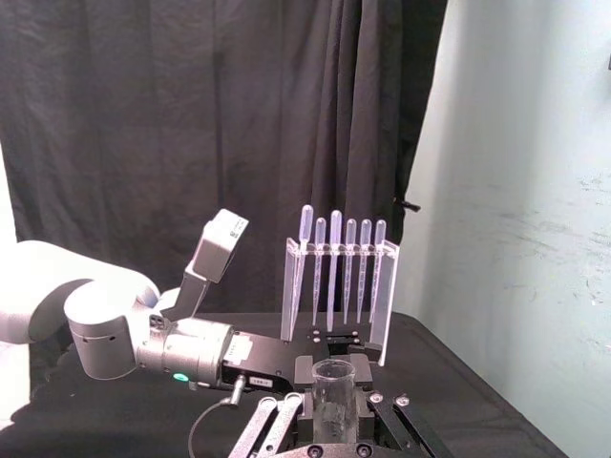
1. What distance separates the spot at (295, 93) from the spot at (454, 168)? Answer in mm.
about 535 mm
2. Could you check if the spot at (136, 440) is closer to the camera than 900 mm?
yep
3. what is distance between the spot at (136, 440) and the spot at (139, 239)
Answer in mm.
about 887 mm
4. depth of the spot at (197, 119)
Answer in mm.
about 1138 mm
